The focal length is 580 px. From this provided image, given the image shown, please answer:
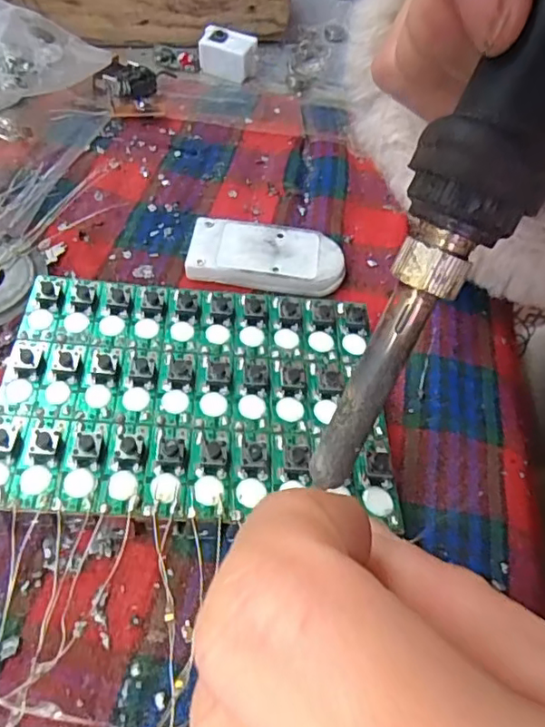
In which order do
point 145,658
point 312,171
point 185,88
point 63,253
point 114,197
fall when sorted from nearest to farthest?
1. point 145,658
2. point 63,253
3. point 114,197
4. point 312,171
5. point 185,88

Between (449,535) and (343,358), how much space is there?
0.161 feet

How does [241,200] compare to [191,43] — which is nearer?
[241,200]

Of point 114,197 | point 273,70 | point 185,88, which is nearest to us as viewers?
point 114,197

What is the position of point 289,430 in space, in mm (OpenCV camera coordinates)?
(4, 16, 144)

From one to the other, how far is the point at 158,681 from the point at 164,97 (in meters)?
0.222

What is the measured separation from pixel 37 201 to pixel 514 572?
178 millimetres

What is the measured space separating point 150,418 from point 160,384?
0.010m

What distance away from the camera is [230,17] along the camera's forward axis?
276 mm

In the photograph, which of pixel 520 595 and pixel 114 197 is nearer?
pixel 520 595

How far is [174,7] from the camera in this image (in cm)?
26.6

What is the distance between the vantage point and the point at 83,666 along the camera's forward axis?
0.122 m

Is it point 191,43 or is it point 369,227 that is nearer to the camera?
point 369,227

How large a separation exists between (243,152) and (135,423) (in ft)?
0.460

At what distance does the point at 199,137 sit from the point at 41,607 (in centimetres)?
18.3

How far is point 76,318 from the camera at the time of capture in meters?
0.153

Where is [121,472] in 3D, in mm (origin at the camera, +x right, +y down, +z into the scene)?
(-34, 24, 131)

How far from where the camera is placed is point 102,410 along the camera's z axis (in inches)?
5.45

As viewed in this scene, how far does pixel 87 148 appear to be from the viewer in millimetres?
216

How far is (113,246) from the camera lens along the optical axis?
0.191m

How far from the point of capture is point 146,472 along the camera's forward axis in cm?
13.2

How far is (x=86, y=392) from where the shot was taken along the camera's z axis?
14.1cm

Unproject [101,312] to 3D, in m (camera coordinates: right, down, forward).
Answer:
(-0.047, -0.014, 0.155)
